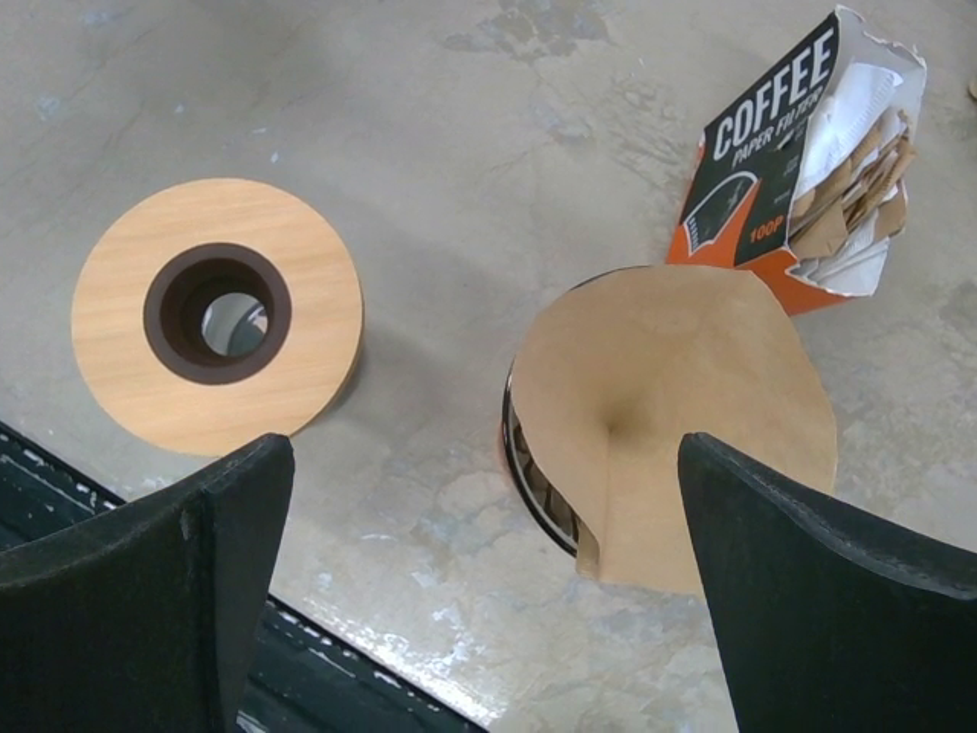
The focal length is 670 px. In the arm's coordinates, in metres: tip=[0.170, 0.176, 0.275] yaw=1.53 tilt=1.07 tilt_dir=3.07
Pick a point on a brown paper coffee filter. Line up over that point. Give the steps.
Brown paper coffee filter: at (661, 358)
Spot straight below the gripper: (464, 476)
Offset right in the picture ~ 0.073 m
Offset up in the picture ~ 0.041 m
Picture right, in the arm's axes = (cos(yaw), sin(yaw)) = (cos(1.53), sin(1.53)) = (0.041, 0.999)
Picture up, in the arm's axes = (-sin(yaw), cos(yaw)) = (-0.999, 0.041)
Move = offset right * picture right + offset up * picture up = 0.073 * (0.041, 0.999) + 0.041 * (-0.999, 0.041) = (-0.038, 0.075) m
Goal = tip + move = (0.170, 0.176) + (-0.038, 0.075) = (0.132, 0.251) m
Distance to move = sqrt((-0.038)**2 + 0.075**2) = 0.084 m
Lined up already (within 0.02 m)? 0.084 >= 0.02, so no
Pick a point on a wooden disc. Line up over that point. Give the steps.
Wooden disc: at (220, 235)
Spot straight below the gripper: (464, 476)
Offset right in the picture ~ -0.107 m
Offset up in the picture ~ 0.097 m
Picture right, in the arm's axes = (cos(yaw), sin(yaw)) = (cos(1.53), sin(1.53)) = (0.041, 0.999)
Picture up, in the arm's axes = (-sin(yaw), cos(yaw)) = (-0.999, 0.041)
Move = offset right * picture right + offset up * picture up = -0.107 * (0.041, 0.999) + 0.097 * (-0.999, 0.041) = (-0.101, -0.103) m
Goal = tip + move = (0.170, 0.176) + (-0.101, -0.103) = (0.069, 0.073) m
Distance to move = sqrt((-0.101)**2 + (-0.103)**2) = 0.144 m
Lined up already (within 0.02 m)? 0.144 >= 0.02, so no
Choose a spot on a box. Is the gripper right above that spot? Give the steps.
Box: at (796, 199)
Spot straight below the gripper: (464, 476)
Offset right in the picture ~ 0.154 m
Offset up in the picture ~ 0.126 m
Picture right, in the arm's axes = (cos(yaw), sin(yaw)) = (cos(1.53), sin(1.53)) = (0.041, 0.999)
Picture up, in the arm's axes = (-sin(yaw), cos(yaw)) = (-0.999, 0.041)
Move = offset right * picture right + offset up * picture up = 0.154 * (0.041, 0.999) + 0.126 * (-0.999, 0.041) = (-0.120, 0.159) m
Goal = tip + move = (0.170, 0.176) + (-0.120, 0.159) = (0.050, 0.335) m
Distance to move = sqrt((-0.120)**2 + 0.159**2) = 0.199 m
Lined up (within 0.02 m)? 0.199 >= 0.02, so no
